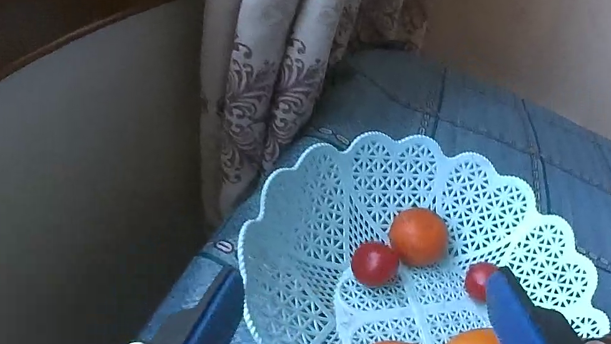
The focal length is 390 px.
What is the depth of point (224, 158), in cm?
29.3
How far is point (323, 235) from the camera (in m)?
0.242
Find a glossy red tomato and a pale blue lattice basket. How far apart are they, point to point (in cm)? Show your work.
Glossy red tomato: pixel (374, 261), depth: about 22.4 cm
Pale blue lattice basket: pixel (309, 315), depth: about 20.3 cm
Gap in the image plane: about 4.5 cm
Depth gap = 22.4 - 20.3 = 2.1 cm
Straight-line distance = sqrt(gap in the image plane^2 + depth gap^2) = sqrt(4.5^2 + 2.1^2) = 5.0 cm
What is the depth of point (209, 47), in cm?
25.7
